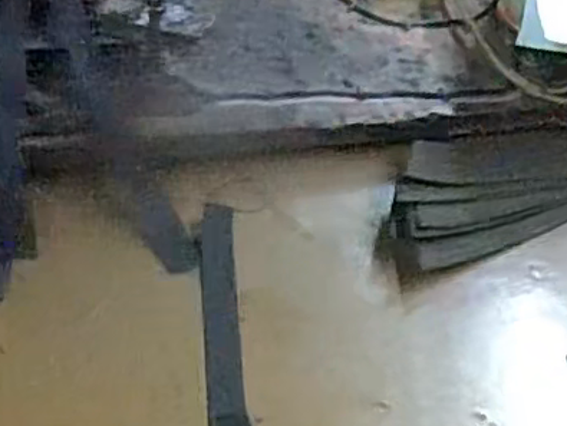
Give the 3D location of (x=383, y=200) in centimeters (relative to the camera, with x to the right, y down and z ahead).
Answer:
(5.3, -0.7, 44.4)

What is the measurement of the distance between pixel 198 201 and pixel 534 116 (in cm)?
19.7

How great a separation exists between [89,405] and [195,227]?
0.10 m

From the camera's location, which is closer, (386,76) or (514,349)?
(514,349)

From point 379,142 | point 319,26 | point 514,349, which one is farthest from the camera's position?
point 319,26

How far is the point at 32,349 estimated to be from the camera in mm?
398

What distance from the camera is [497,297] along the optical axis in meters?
0.43

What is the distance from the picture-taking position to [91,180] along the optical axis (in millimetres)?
433

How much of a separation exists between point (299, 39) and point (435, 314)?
181 millimetres

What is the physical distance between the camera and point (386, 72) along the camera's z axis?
48.2 centimetres

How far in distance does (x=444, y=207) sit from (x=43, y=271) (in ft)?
0.68

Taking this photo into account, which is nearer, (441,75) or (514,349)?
(514,349)

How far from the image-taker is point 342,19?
20.03 inches

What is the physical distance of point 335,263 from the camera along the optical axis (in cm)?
42.6

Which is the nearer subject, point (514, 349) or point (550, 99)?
point (514, 349)

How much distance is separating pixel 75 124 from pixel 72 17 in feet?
0.18

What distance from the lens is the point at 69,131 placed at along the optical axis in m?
0.43

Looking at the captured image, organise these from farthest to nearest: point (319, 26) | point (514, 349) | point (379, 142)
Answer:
point (319, 26)
point (379, 142)
point (514, 349)

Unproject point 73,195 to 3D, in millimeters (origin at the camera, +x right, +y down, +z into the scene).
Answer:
(-106, -9, 430)

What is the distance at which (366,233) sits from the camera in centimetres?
43.6

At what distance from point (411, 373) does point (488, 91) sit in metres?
0.18

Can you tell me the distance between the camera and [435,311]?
412 millimetres

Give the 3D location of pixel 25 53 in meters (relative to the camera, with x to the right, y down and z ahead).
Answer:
(-0.131, -0.081, 0.427)
